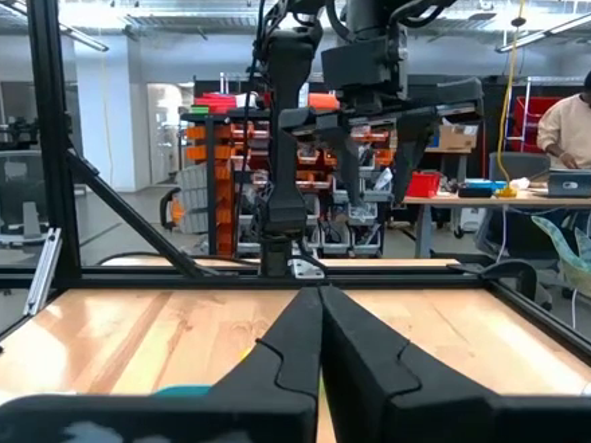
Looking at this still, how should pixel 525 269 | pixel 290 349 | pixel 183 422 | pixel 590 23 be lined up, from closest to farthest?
1. pixel 183 422
2. pixel 290 349
3. pixel 525 269
4. pixel 590 23

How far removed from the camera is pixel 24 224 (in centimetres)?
270.0

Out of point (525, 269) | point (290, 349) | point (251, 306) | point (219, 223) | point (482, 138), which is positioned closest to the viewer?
point (290, 349)

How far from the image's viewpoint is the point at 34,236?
269.8 centimetres

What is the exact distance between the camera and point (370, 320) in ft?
0.27

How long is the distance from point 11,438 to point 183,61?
5.12 metres

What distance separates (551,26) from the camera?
4267 mm

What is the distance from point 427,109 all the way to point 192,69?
4768 millimetres

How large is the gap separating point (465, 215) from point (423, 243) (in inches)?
46.50

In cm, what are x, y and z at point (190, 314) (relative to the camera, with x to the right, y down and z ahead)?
(-15.4, 13.6, 62.2)

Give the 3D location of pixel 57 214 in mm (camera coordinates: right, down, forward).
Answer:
(-385, -12, 680)

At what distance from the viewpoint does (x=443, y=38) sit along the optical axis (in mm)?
4217

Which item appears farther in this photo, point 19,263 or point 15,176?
point 15,176

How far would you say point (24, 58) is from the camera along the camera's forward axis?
4164mm

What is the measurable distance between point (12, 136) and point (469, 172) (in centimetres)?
379.1

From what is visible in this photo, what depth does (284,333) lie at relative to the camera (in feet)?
0.25

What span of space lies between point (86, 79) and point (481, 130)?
398.7 cm

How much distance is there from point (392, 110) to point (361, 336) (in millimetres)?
356

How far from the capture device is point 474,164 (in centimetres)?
376.0

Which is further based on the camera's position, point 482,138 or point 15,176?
point 482,138

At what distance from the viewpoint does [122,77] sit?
183.13 inches

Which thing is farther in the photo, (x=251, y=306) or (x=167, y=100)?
(x=167, y=100)

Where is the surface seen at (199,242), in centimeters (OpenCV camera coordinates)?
(-64.8, 14.1, 289.2)
